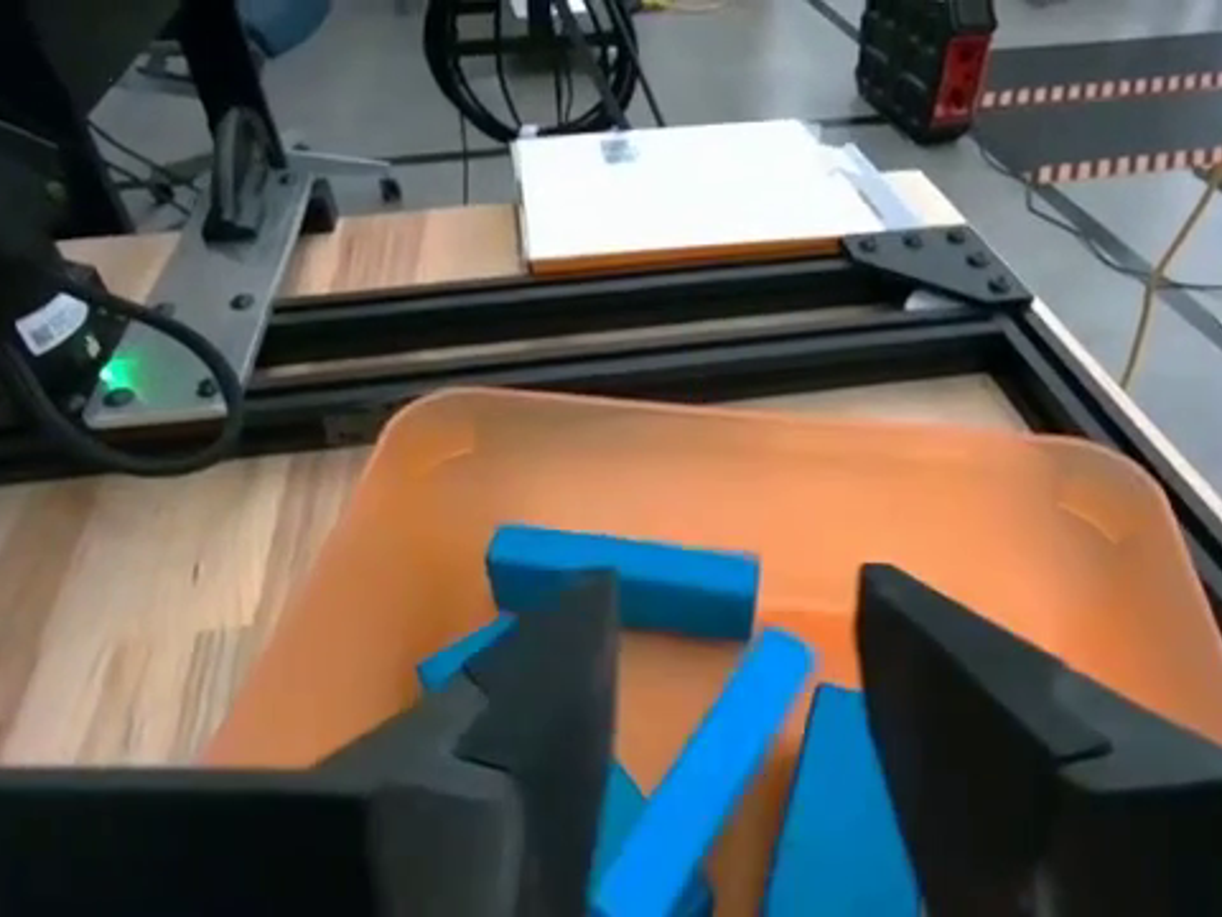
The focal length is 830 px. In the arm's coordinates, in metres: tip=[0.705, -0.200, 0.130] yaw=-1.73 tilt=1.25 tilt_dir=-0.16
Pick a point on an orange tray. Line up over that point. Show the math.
Orange tray: at (1024, 520)
Going straight down, the gripper lands at: (715, 844)
Offset right in the image ~ 0.088 m
Offset up in the image ~ 0.091 m
Image right, in the arm's axes = (cos(yaw), sin(yaw)) = (cos(-1.73), sin(-1.73)) = (-0.159, -0.987)
Image up, in the arm's axes = (-sin(yaw), cos(yaw)) = (0.987, -0.159)
Move = offset right * image right + offset up * image up = 0.088 * (-0.159, -0.987) + 0.091 * (0.987, -0.159) = (0.076, -0.101) m
Goal = tip + move = (0.705, -0.200) + (0.076, -0.101) = (0.781, -0.301) m
Length of the move = sqrt(0.076**2 + (-0.101)**2) = 0.126 m
Lined up to begin with (within 0.02 m)? 0.126 >= 0.02, so no
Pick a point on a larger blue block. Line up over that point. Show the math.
Larger blue block: at (688, 587)
Going straight down, the gripper lands at: (715, 844)
Offset right in the image ~ -0.002 m
Offset up in the image ~ 0.078 m
Image right, in the arm's axes = (cos(yaw), sin(yaw)) = (cos(-1.73), sin(-1.73)) = (-0.159, -0.987)
Image up, in the arm's axes = (-sin(yaw), cos(yaw)) = (0.987, -0.159)
Move = offset right * image right + offset up * image up = -0.002 * (-0.159, -0.987) + 0.078 * (0.987, -0.159) = (0.077, -0.010) m
Goal = tip + move = (0.705, -0.200) + (0.077, -0.010) = (0.782, -0.210) m
Length of the move = sqrt(0.077**2 + (-0.010)**2) = 0.078 m
Lined up to begin with (within 0.02 m)? 0.078 >= 0.02, so no
